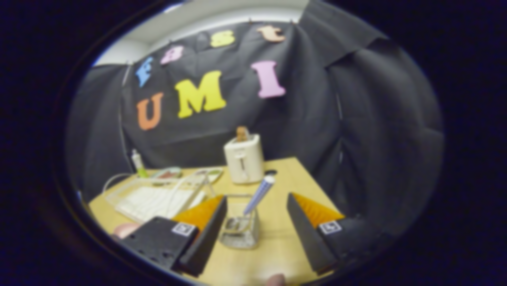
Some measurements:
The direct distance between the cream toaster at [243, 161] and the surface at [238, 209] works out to 17 cm.
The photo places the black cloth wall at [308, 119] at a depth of 69 cm.
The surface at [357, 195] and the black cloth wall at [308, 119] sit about 62 cm from each other.
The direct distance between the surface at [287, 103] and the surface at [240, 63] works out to 43 cm.
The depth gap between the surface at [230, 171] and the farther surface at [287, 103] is 25 cm.
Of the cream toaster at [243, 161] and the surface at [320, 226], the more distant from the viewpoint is the cream toaster at [243, 161].
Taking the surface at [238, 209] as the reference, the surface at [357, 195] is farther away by 23 cm.
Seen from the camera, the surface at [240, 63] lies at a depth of 64 cm.
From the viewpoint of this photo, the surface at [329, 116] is 66 cm away.
